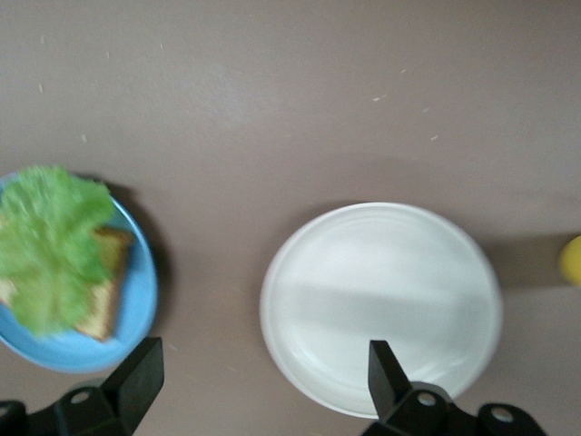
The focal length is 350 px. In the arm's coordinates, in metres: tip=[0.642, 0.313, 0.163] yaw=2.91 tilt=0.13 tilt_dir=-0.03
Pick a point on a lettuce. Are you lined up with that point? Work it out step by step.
Lettuce: at (53, 209)
Spot straight below the gripper: (300, 264)
Gap right in the image ≈ -0.222 m
Gap up in the image ≈ 0.048 m
Image right, in the arm's axes = (cos(yaw), sin(yaw)) = (cos(2.91), sin(2.91)) = (-0.973, 0.230)
Image up, in the arm's axes = (-sin(yaw), cos(yaw)) = (-0.230, -0.973)
Move = gap right * image right + gap up * image up = -0.222 * (-0.973, 0.230) + 0.048 * (-0.230, -0.973) = (0.205, -0.098) m
New position = tip + move = (0.642, 0.313) + (0.205, -0.098) = (0.847, 0.215) m
Distance to move = sqrt(0.205^2 + (-0.098)^2) = 0.227 m
Lined up (within 0.02 m)? 0.227 >= 0.02, so no
